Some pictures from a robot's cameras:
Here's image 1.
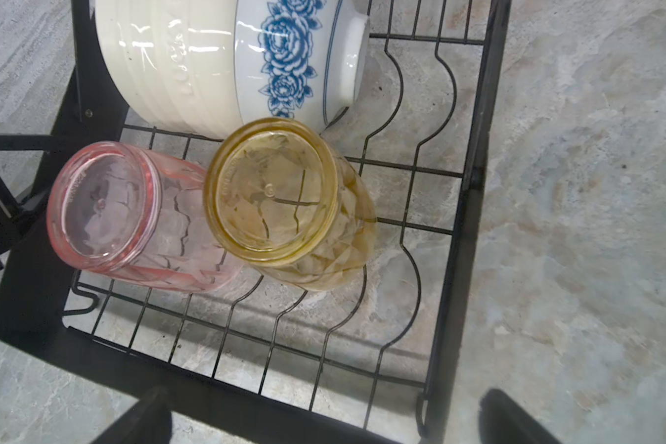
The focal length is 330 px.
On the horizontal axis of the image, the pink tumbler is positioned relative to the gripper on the left.
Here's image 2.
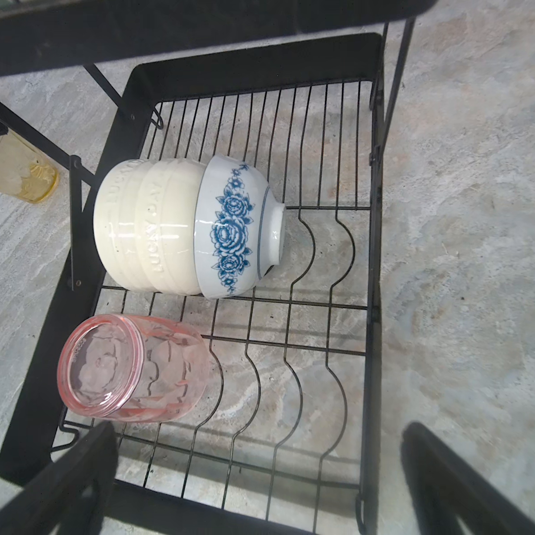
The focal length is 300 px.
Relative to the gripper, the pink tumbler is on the left.
